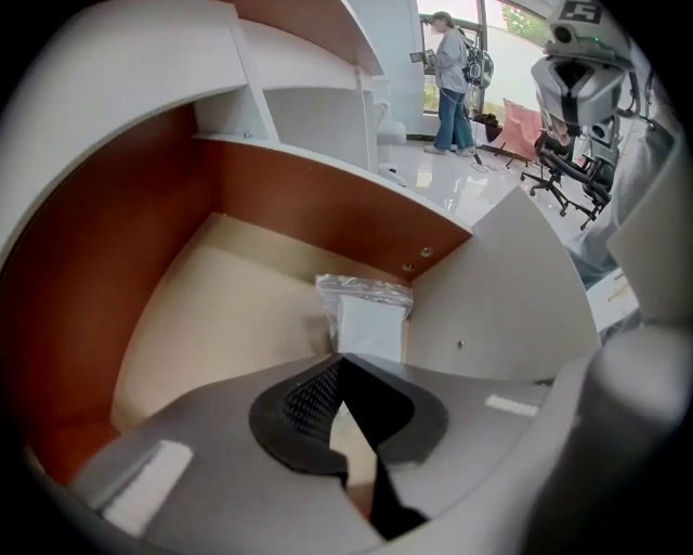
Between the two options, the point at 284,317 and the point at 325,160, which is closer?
the point at 325,160

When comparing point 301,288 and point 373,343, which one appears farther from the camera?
point 301,288

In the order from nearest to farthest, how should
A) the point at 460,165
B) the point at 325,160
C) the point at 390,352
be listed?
the point at 325,160 < the point at 390,352 < the point at 460,165

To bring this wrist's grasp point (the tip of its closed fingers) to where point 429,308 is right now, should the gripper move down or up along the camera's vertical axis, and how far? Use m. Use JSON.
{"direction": "up", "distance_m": 0.020}

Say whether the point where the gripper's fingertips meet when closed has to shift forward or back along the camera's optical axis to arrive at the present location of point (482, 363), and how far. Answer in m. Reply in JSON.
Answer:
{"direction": "back", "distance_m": 0.031}

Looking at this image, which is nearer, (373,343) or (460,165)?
(373,343)

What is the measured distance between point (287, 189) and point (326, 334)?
0.13 meters

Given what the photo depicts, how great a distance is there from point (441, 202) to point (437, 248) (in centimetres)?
141.0

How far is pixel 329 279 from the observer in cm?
13.1

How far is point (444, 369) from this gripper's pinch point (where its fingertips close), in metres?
0.07

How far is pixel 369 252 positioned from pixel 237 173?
0.15 meters

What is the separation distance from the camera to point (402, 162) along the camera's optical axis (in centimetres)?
143.6

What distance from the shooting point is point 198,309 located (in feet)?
0.39

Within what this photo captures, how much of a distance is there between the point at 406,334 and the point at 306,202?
0.544 feet

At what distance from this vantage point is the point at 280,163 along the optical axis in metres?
0.11

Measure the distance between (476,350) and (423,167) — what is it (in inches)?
76.74

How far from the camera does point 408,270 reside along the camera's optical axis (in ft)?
0.59

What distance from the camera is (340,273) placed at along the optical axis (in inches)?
6.97

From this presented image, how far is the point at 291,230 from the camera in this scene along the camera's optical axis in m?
0.17

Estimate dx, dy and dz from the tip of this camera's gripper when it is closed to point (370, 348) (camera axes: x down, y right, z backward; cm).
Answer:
(0.6, 1.4, -1.4)

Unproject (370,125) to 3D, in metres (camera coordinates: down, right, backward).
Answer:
(-0.670, 0.122, -0.574)

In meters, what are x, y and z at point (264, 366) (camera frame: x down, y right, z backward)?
(0.077, -0.066, -0.119)

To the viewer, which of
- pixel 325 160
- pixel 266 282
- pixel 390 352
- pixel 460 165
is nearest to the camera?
pixel 325 160

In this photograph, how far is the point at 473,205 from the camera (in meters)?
1.26

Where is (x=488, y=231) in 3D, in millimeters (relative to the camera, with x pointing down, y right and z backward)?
(-35, 117, -104)

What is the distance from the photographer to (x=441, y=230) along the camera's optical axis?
12.6 cm

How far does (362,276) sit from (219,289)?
0.487 ft
